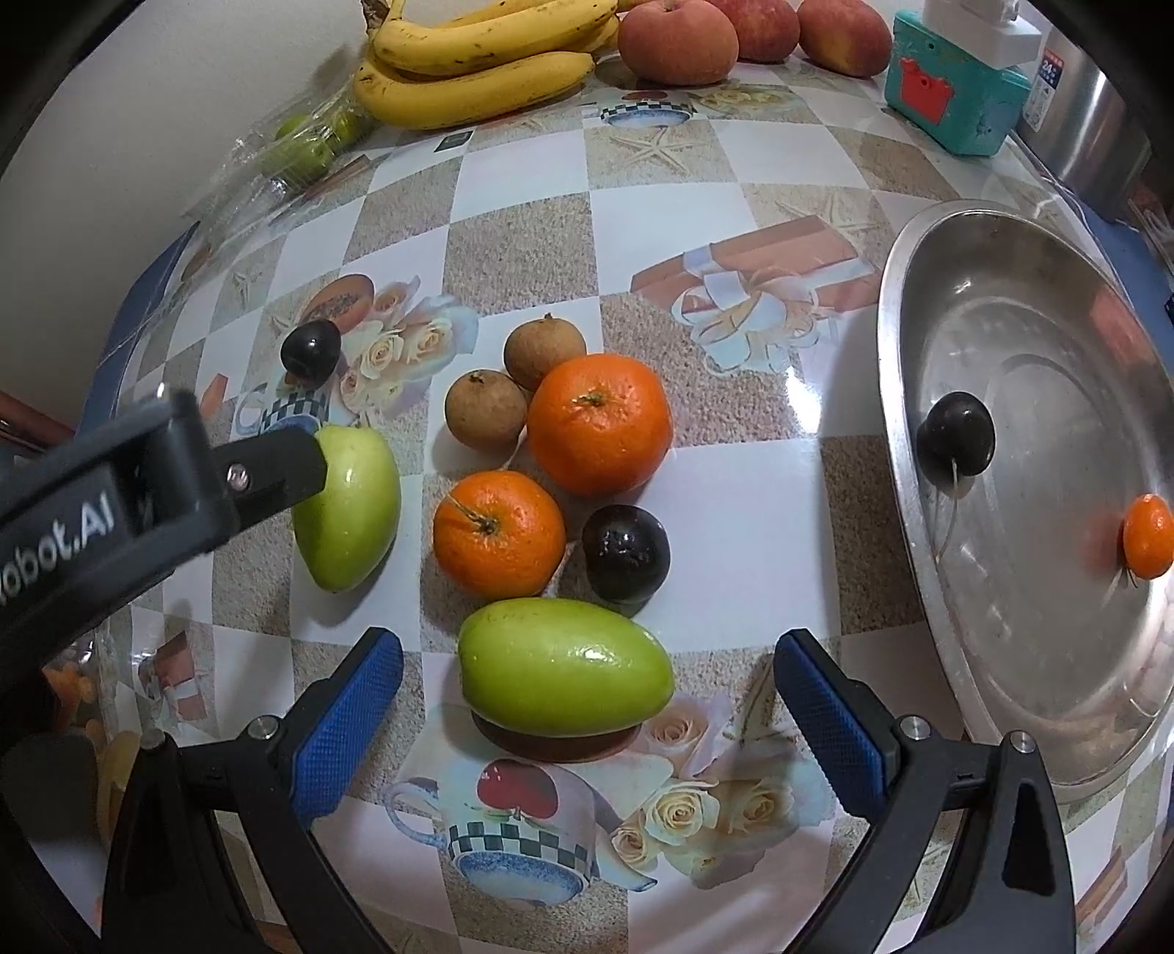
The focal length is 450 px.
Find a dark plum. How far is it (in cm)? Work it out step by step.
Position in the image: (626, 544)
Edge pixels: (587, 518), (658, 589)
Span in the image = sqrt((658 - 587)^2 + (589 - 518)^2) = 100 px
True span: about 2.6 cm
Depth = focal length * true span / span in the image = 450 * 2.6 / 100 = 11.7 cm
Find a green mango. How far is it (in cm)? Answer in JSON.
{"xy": [566, 679], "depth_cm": 9.6}
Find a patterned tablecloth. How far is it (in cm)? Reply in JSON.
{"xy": [734, 529], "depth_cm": 12.7}
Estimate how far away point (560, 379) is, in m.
0.114
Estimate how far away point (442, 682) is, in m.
0.134
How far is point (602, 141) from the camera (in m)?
0.171
